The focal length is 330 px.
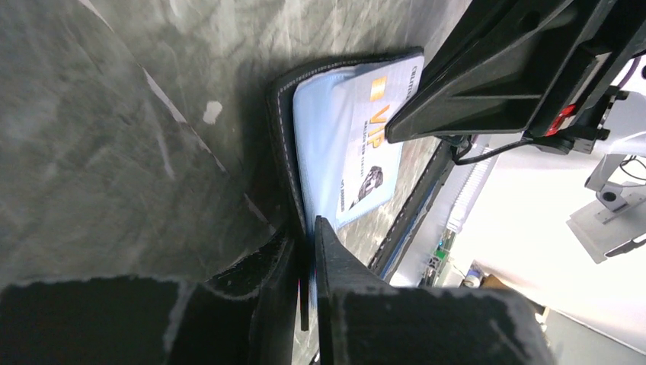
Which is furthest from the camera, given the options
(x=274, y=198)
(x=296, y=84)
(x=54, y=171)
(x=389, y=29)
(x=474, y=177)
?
(x=474, y=177)

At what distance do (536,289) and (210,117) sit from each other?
8.511 feet

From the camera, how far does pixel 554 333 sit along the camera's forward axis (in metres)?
2.127

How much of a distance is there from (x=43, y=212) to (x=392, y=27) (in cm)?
16.7

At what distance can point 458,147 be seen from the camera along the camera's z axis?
453 mm

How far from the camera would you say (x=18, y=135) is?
0.062 m

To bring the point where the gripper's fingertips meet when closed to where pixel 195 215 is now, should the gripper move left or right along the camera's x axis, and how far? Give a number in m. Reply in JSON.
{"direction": "left", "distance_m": 0.036}

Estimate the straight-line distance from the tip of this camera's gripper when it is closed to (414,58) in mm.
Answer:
96

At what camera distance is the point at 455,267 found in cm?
103.6

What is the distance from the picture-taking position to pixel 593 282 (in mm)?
1681

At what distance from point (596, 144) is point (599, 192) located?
0.540 metres

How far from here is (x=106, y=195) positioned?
3.19 inches

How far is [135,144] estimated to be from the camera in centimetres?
8.2

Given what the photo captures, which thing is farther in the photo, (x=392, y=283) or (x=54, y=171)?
(x=392, y=283)

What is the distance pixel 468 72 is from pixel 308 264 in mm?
118

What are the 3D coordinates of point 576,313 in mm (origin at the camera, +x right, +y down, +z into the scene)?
(1654, 842, 2115)

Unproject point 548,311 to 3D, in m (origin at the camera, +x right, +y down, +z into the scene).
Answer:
(1.546, 0.866, 2.217)

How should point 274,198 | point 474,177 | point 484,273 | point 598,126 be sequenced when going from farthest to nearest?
point 484,273, point 474,177, point 598,126, point 274,198

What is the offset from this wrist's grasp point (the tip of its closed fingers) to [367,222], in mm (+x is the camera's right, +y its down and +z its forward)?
(43, 13, 119)

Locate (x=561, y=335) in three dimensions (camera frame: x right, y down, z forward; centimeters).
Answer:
(155.0, 98.2, 210.9)

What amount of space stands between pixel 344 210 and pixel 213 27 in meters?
0.116

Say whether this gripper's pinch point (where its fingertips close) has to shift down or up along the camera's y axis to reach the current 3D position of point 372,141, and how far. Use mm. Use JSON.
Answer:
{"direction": "up", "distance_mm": 40}

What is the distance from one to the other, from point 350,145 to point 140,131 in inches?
3.76

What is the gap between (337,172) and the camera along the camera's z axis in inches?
6.12

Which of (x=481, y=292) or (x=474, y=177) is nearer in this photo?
(x=481, y=292)

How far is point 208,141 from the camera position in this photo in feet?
0.332

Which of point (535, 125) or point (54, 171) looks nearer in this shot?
point (54, 171)
